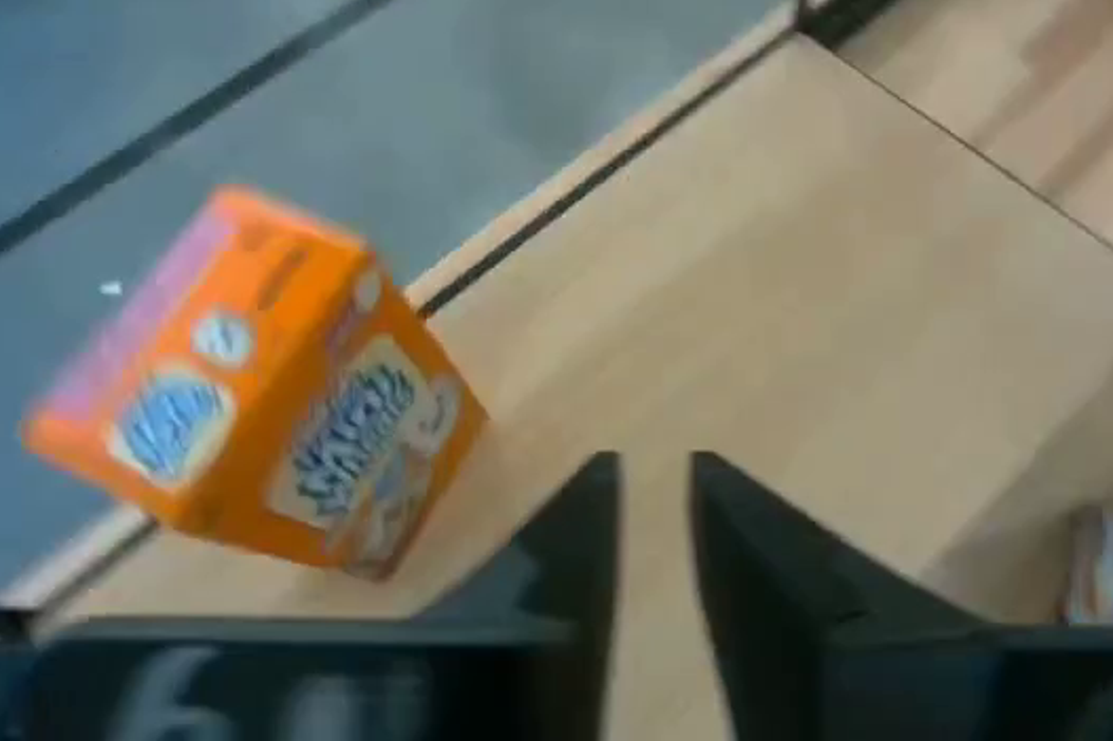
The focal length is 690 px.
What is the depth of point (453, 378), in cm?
21.0
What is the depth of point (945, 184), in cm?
28.2
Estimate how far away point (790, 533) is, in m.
0.077
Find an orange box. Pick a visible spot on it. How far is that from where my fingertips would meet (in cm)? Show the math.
Where the fingertips would meet: at (663, 486), depth ≈ 11.0 cm
Orange box: at (265, 406), depth ≈ 13.7 cm
Ahead = object depth - fingertip depth = 13.7 - 11.0 = 2.7 cm
Right of the fingertips ≈ -7.8 cm
Down from the fingertips ≈ -1.1 cm
Distance = √(ahead² + right² + down²) = √(2.7² + (-7.8)² + (-1.1)²) = 8.3 cm
